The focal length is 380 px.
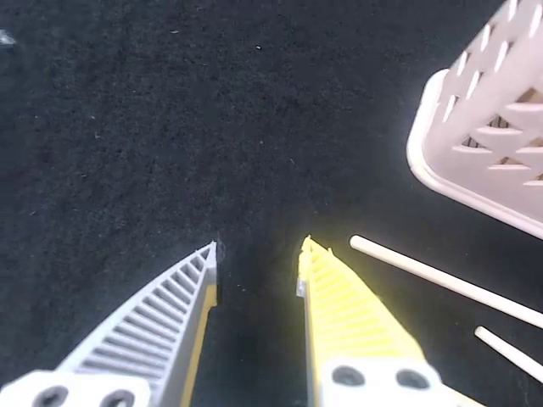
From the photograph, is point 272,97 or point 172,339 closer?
point 172,339

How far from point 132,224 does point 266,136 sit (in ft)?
0.23

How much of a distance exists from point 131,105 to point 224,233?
0.239 feet

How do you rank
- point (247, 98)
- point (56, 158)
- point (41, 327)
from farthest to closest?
point (247, 98)
point (56, 158)
point (41, 327)

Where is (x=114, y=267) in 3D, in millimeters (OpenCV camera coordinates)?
(-57, 27, 150)

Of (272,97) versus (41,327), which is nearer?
(41,327)

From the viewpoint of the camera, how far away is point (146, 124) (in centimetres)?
17.3

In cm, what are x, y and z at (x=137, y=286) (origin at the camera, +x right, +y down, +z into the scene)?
(-4.8, 3.4, 14.9)

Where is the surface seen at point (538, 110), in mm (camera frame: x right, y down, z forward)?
(92, -29, 129)

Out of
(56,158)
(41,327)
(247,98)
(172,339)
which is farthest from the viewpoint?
(247,98)

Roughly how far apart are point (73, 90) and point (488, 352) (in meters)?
0.21

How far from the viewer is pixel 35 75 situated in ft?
0.57

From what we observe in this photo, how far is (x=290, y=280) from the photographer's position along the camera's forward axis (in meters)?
0.16

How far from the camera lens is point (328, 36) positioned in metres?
0.21

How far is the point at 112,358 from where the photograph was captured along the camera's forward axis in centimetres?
7.9

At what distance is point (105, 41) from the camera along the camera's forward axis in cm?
18.5

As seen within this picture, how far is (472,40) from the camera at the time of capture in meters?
0.22

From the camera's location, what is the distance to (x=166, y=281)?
0.348 ft

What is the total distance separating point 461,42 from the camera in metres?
0.22

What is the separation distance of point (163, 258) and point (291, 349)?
0.202 feet

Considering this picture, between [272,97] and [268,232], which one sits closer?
[268,232]

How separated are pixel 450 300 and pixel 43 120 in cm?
19.0

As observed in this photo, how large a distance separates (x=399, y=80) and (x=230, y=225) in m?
0.12
